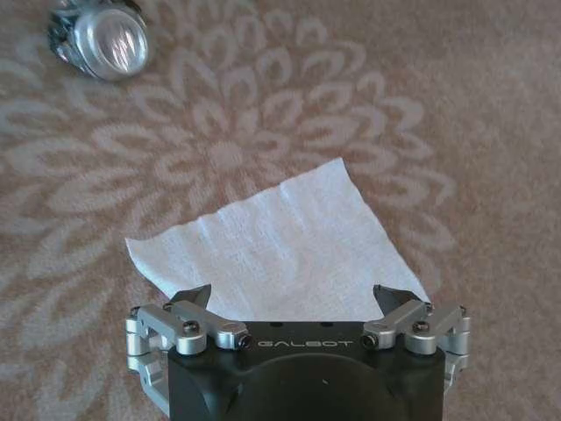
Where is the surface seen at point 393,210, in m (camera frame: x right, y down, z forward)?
(0.115, -0.003, 0.334)

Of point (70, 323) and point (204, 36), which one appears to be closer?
point (70, 323)

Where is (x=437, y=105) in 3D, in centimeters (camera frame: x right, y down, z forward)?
(19.6, -13.0, 41.1)

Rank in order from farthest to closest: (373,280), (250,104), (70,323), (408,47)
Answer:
1. (408,47)
2. (250,104)
3. (373,280)
4. (70,323)

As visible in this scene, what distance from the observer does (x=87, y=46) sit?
28.3 centimetres

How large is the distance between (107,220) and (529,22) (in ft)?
2.203

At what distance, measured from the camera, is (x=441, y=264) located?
1.050ft

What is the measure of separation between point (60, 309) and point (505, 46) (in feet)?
2.086

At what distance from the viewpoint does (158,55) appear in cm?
34.4

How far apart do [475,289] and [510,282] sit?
0.043 meters

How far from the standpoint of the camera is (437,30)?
18.65 inches

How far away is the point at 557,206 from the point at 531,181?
3.8 centimetres

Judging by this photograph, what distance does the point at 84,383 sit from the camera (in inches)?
8.80

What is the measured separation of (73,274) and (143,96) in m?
0.173

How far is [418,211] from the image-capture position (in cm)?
34.0

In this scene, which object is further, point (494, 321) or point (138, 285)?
point (494, 321)

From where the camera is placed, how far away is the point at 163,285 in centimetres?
25.3

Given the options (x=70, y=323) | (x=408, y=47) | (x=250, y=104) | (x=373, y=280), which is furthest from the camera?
(x=408, y=47)

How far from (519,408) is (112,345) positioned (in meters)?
0.323

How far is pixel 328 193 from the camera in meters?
0.323

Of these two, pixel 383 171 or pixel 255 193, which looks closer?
pixel 255 193

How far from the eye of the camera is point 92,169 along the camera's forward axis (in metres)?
0.284

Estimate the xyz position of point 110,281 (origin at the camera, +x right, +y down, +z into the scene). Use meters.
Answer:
(-0.123, 0.050, 0.253)
